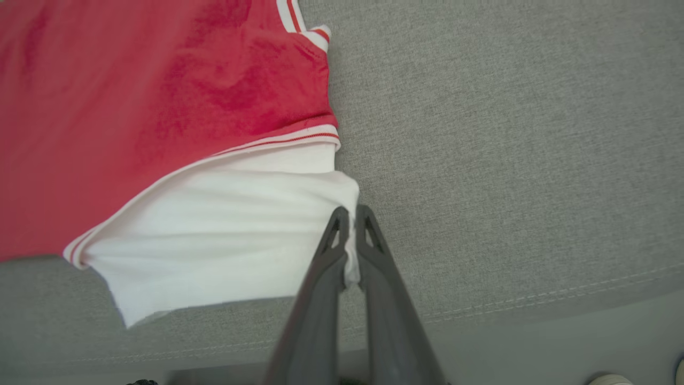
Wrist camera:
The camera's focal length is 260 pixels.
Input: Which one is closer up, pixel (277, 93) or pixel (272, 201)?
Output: Depth-wise, of pixel (277, 93) and pixel (272, 201), the nearer is pixel (272, 201).
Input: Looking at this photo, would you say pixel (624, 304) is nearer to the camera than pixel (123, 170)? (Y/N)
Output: Y
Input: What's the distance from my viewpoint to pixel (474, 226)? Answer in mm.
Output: Pixel (474, 226) sits 157 millimeters from the camera.
